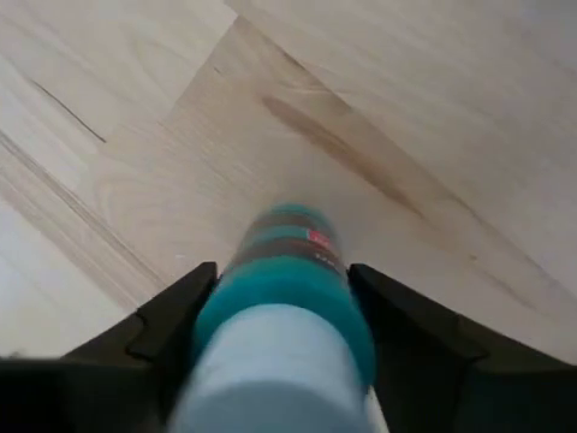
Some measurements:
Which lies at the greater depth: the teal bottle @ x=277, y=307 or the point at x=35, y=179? point at x=35, y=179
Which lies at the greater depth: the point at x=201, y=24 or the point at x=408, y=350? point at x=201, y=24
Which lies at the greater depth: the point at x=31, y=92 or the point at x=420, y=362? point at x=31, y=92
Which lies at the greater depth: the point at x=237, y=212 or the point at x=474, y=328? point at x=237, y=212
